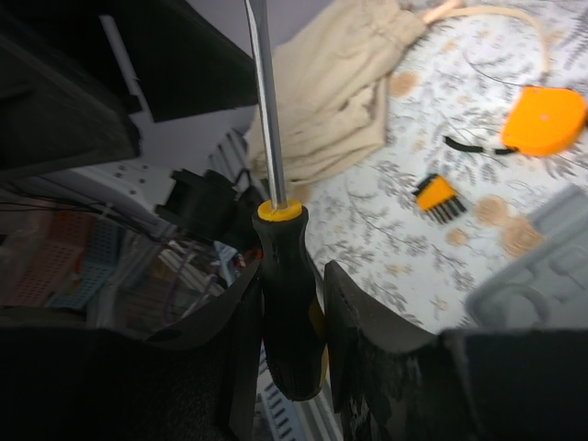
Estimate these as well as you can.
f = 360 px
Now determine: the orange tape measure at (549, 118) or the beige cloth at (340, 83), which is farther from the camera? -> the beige cloth
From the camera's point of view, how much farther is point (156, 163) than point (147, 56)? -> 57.0 centimetres
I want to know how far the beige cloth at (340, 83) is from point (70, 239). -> 67.4 centimetres
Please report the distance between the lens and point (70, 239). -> 78.8 centimetres
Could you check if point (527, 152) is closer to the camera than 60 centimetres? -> yes
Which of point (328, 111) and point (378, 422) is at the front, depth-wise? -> point (378, 422)
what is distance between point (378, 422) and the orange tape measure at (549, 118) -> 33.9 centimetres
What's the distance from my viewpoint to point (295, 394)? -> 13.5 centimetres
